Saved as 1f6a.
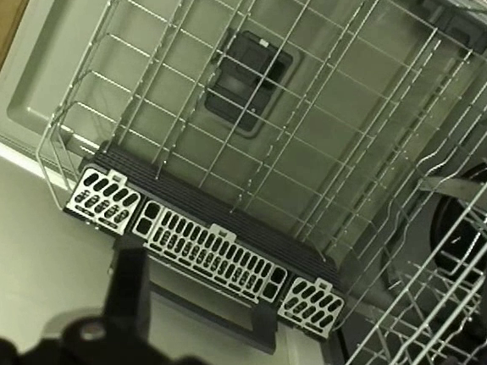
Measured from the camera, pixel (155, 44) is 40.8in away.
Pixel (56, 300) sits 35.9in from the camera.
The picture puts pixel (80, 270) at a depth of 39.8in.
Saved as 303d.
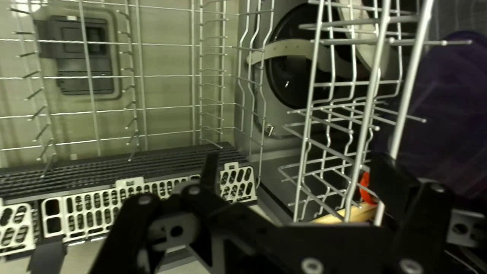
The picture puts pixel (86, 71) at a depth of 21.8in.
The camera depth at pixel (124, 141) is 24.7in.
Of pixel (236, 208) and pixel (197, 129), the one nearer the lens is pixel (236, 208).
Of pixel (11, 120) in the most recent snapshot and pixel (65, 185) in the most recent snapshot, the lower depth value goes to pixel (65, 185) in the most recent snapshot.
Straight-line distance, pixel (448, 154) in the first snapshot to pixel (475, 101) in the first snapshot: 3.7in.
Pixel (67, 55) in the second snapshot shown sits 21.0in from the camera.
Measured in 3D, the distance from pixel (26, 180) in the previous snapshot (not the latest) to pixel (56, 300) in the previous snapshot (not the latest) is 13.2in.
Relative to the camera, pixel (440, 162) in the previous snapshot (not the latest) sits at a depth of 43.2in.
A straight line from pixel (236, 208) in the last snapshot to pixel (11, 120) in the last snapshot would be 24.4in long.
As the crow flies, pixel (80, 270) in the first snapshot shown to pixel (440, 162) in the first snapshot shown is 25.2in.
